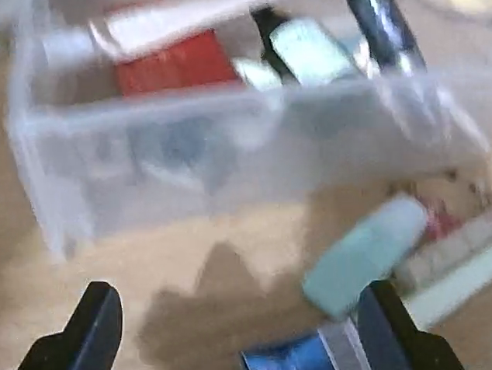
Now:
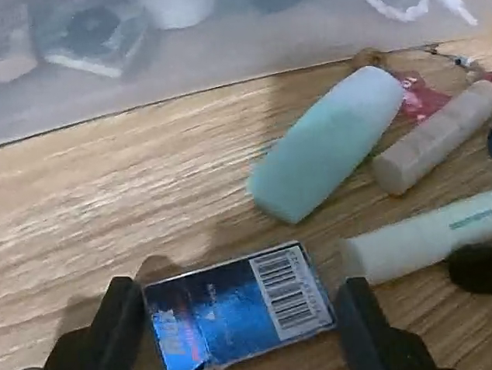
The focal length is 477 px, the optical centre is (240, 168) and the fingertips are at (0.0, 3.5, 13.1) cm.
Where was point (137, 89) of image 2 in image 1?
[217, 198]
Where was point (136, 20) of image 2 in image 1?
[217, 143]
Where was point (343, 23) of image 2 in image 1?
[382, 148]
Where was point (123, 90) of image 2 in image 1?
[206, 199]
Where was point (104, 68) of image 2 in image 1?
[191, 181]
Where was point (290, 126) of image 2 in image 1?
[337, 241]
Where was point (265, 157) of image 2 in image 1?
[316, 264]
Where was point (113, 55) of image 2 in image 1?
[199, 172]
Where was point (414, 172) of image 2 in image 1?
[428, 283]
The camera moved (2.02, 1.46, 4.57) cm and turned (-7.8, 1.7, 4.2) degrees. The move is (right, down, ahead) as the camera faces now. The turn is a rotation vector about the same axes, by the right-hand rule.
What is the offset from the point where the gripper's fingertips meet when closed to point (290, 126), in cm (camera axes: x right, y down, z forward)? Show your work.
Match in image 1: (337, 241)
Lens distortion: small
With the camera's turn undone = (337, 241) rotated by (7.8, -1.7, -4.2) degrees = (324, 169)
Shift in y = 169 − 126 = 43 px
Pixels from centre = 169 − 168 = 1 px
Depth = (focal length × move down − pixels from centre × move ahead) ÷ shift = (477 × 1.46 − 1 × 4.57) ÷ 43 = (696.42 − 4.57) ÷ 43 = 691.85 ÷ 43 = 16.1 cm
Right of the camera = (x − centre x) × depth ÷ focal length = (290 − 240) × 16.1 ÷ 477 = 1.7 cm
Down from the camera = (y − centre y) × depth ÷ focal length = (126 − 168) × 16.1 ÷ 477 = -1.4 cm
Offset = (right, down, depth) − fingertips = (1.7, -1.4, 16.1) − (0.0, 3.5, 13.1) = (1.7, -4.9, 3.0) cm
Between the fingers? no
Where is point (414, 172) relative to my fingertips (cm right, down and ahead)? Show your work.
Match in image 1: (428, 283)
Lens distortion: too large to triangulate
Depth ≈ 14.7 cm
Right of the camera ≈ 5.6 cm
Down from the camera ≈ 0.1 cm
Offset = (right, down, depth) − fingertips = (5.6, 0.1, 14.7) − (0.0, 3.5, 13.1) = (5.6, -3.4, 1.6) cm
Between the fingers? no
